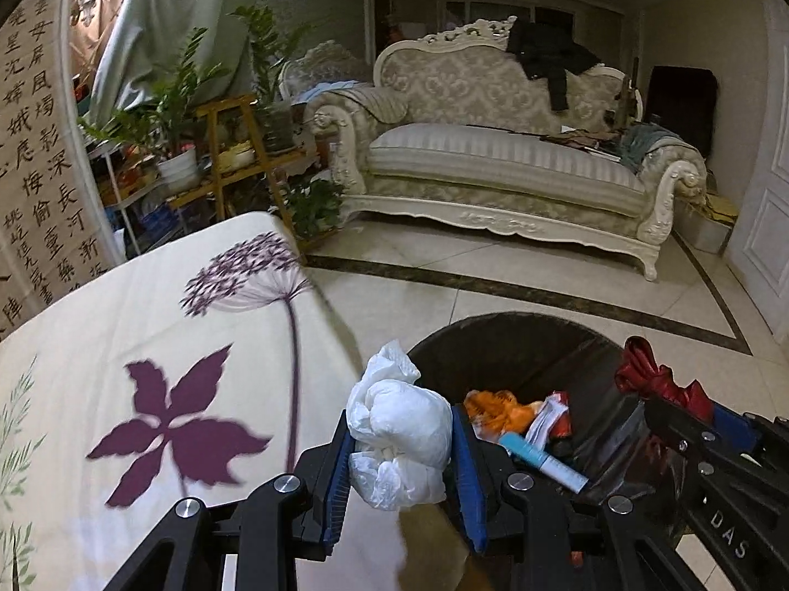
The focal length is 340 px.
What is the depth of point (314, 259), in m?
1.445
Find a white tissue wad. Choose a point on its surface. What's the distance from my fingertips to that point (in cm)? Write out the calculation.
Where the fingertips would meet: pixel (401, 424), depth ≈ 13.1 cm
White tissue wad: pixel (399, 423), depth ≈ 9.4 cm
Forward = object depth − fingertip depth = 9.4 − 13.1 = -3.7 cm
Right of the fingertips ≈ -0.1 cm
Down from the fingertips ≈ -1.0 cm
Straight-line distance = √(forward² + right² + down²) = √((-3.7)² + (-0.1)² + (-1.0)²) = 3.8 cm
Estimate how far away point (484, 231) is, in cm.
158.1
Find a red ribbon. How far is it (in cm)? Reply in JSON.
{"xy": [641, 377], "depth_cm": 14.1}
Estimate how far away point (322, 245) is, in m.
1.524
